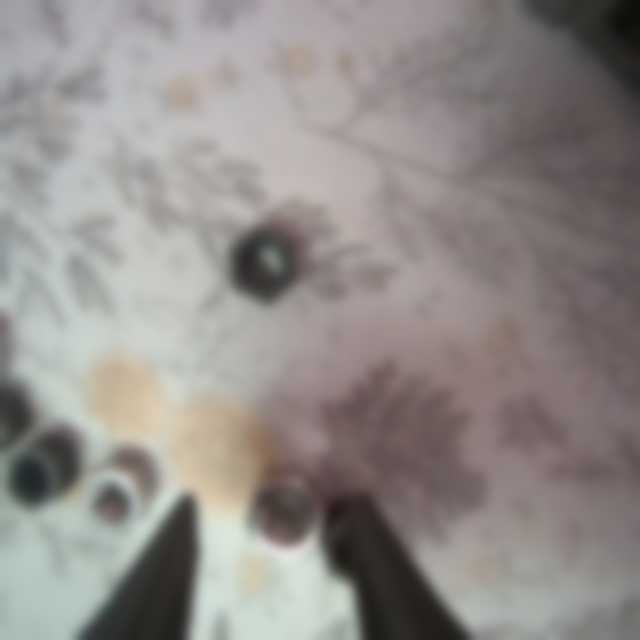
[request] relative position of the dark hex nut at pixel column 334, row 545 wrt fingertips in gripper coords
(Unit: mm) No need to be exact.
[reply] right 20mm, down 26mm, forward 9mm
